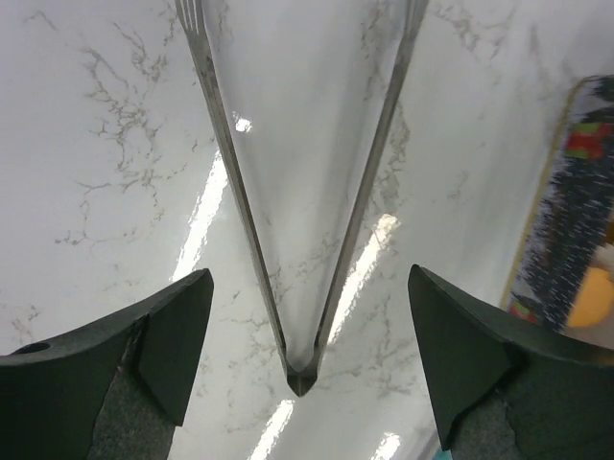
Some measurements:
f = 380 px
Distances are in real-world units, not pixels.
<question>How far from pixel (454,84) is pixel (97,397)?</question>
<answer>21.9 cm</answer>
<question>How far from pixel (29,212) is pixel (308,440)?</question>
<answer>24.6 cm</answer>
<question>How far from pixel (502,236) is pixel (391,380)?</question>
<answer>12.7 cm</answer>
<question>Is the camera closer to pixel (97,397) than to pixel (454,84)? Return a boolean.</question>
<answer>true</answer>
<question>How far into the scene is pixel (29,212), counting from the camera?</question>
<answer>22.3 cm</answer>
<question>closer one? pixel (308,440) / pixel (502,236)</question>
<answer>pixel (502,236)</answer>
